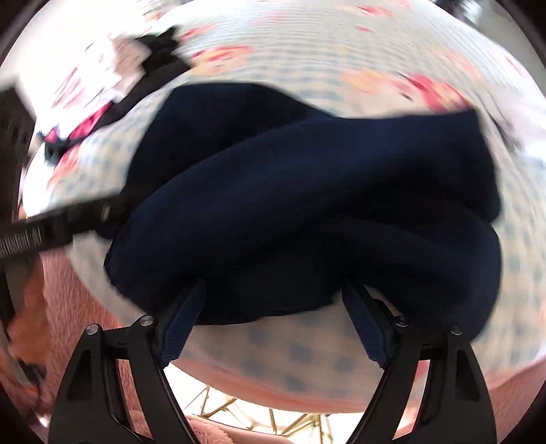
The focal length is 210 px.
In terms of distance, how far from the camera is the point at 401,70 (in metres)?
0.198

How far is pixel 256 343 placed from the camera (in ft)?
0.388

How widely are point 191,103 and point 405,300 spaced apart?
0.189 metres

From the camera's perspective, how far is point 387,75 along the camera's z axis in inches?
7.58

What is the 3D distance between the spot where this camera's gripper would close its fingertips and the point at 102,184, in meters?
0.209

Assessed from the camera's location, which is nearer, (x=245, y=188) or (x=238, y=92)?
(x=245, y=188)

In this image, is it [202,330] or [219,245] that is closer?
[219,245]

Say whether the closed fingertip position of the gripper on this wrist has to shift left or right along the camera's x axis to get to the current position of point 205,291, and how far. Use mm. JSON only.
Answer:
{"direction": "left", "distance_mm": 37}

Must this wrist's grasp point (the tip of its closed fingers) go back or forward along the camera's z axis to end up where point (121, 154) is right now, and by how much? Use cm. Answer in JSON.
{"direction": "forward", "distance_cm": 5.4}

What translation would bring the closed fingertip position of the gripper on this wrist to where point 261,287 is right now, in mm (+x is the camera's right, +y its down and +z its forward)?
(-6, -2, -23)

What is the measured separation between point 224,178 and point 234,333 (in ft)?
0.318

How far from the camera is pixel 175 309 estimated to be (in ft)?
0.248

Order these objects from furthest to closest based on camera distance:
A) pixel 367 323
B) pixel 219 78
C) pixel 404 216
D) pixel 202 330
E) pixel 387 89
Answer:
pixel 219 78 → pixel 387 89 → pixel 202 330 → pixel 404 216 → pixel 367 323

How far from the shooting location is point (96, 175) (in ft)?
0.582

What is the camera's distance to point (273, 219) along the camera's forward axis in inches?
3.65

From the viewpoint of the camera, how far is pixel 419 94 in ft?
0.576

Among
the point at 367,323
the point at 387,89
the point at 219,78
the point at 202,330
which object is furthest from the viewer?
the point at 219,78

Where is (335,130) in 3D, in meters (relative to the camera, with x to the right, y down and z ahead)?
(0.031, -0.045, 0.092)

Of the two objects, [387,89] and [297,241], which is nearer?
[297,241]

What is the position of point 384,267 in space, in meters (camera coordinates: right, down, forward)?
(0.058, 0.023, 0.095)

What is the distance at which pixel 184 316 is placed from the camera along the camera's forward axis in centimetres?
7.9

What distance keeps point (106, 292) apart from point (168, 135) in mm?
152

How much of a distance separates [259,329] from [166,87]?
34.2 cm

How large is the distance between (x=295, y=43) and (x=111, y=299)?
430mm

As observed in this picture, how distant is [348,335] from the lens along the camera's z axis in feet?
0.358

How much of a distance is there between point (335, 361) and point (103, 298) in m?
0.202

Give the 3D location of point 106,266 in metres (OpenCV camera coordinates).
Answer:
(-0.113, 0.030, 0.108)
